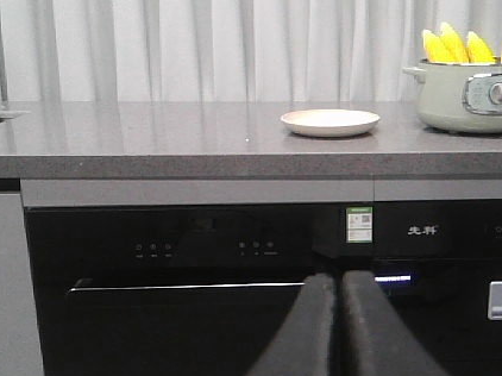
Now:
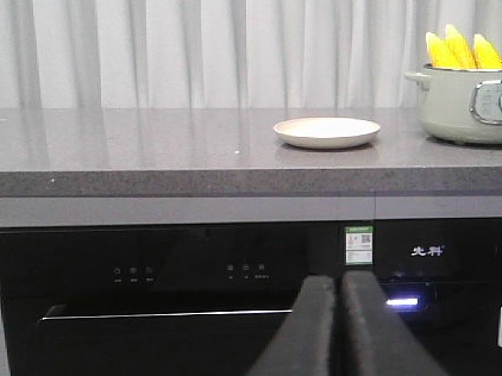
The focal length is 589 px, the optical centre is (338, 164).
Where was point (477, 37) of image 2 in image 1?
[470, 34]
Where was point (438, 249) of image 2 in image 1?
[432, 228]
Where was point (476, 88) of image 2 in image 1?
[467, 81]
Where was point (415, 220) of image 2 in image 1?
[411, 202]
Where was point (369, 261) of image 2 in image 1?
[369, 239]
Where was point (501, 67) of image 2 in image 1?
[492, 61]
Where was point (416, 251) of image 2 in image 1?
[413, 231]
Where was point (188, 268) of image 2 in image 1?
[203, 245]
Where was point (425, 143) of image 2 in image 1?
[421, 132]
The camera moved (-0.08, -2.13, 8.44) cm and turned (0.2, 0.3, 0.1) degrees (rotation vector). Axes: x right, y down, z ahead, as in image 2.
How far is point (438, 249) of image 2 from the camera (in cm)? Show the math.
In image 1: (432, 228)
Lens distortion: small
Corrected for the turn = (432, 228) rotated by (-0.2, -0.3, -0.1) degrees = (429, 230)
Shift in y = 230 − 249 = -19 px
Pixels from centre = 230 − 164 = 66 px
Depth = (focal length × move down − pixels from centre × move ahead) ÷ shift = (589 × (-2.13) − 66 × 8.44) ÷ (-19) = (-1254.57 − 557.04) ÷ (-19) = -1811.61 ÷ (-19) = 95.3 cm
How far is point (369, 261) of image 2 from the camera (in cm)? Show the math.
In image 1: (369, 239)
Lens distortion: small
Corrected for the turn = (369, 239) rotated by (-0.2, -0.3, -0.1) degrees = (366, 241)
Shift in y = 241 − 261 = -20 px
Pixels from centre = 241 − 164 = 77 px
Depth = (focal length × move down − pixels from centre × move ahead) ÷ shift = (589 × (-2.13) − 77 × 8.44) ÷ (-20) = (-1254.57 − 649.88) ÷ (-20) = -1904.45 ÷ (-20) = 95.2 cm
